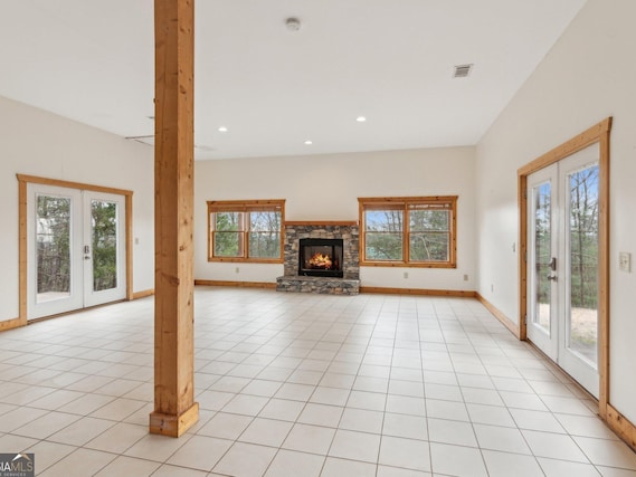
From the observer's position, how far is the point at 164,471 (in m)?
1.93

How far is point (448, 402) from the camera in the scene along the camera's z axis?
2.69 m

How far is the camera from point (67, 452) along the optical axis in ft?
6.91

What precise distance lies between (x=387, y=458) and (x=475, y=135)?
5.77 m

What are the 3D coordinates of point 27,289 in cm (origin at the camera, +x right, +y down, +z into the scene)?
(-405, 72, 496)

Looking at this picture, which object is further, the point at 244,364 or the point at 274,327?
the point at 274,327

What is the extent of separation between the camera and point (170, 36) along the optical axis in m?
2.22

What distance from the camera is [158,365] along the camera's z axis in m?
2.28

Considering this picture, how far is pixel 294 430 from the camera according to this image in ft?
7.63

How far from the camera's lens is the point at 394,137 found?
644 cm

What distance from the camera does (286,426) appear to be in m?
2.38

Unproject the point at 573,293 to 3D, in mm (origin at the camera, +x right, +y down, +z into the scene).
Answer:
(2227, 476, 3058)

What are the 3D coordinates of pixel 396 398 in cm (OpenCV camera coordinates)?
(61, 125, 277)

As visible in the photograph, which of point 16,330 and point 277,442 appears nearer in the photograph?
point 277,442

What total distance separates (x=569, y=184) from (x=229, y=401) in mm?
3410

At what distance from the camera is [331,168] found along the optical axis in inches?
304

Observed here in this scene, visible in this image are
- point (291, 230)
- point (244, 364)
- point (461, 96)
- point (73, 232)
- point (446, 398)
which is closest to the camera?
point (446, 398)

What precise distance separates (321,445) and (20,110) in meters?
5.66

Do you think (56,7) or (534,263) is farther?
(534,263)

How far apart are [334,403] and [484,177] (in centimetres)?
511

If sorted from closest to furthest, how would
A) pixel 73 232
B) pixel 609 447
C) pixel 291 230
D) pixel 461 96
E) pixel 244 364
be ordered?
pixel 609 447, pixel 244 364, pixel 461 96, pixel 73 232, pixel 291 230

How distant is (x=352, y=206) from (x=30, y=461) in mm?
6420

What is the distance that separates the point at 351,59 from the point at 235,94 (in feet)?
5.46
